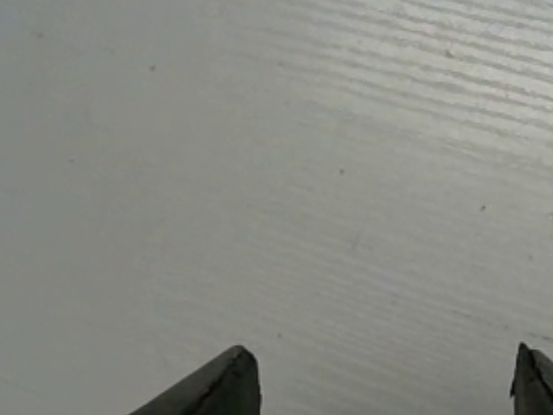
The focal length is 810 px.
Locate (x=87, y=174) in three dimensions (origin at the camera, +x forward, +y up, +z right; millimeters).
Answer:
(253, 9, -55)

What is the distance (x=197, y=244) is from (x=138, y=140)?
36 mm

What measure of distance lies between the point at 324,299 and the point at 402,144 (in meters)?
0.049

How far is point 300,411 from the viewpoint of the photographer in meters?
0.227

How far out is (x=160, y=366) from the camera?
0.794 feet

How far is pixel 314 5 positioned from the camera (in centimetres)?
23.4

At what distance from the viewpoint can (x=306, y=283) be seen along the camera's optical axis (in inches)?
9.03

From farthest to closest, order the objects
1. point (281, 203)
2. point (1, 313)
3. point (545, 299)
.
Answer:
point (1, 313)
point (281, 203)
point (545, 299)

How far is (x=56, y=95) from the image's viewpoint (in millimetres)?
258

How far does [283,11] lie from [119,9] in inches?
1.99

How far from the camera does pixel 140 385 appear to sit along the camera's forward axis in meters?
0.244

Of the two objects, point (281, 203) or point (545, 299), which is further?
point (281, 203)

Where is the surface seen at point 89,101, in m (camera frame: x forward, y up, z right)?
(0.255, 0.031, -0.054)

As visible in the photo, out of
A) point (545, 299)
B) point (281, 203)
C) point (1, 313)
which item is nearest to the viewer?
point (545, 299)

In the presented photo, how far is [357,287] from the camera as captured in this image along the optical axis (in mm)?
224

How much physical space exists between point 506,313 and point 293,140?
78 mm

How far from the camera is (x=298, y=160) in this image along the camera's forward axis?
0.762 ft

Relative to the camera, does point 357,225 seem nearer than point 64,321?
Yes

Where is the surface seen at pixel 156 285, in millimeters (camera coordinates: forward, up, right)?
(244, -23, -34)

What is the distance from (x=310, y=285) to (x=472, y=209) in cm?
5.0

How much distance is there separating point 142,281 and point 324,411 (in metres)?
0.067

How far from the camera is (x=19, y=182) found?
10.26 inches

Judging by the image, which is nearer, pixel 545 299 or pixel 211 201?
pixel 545 299
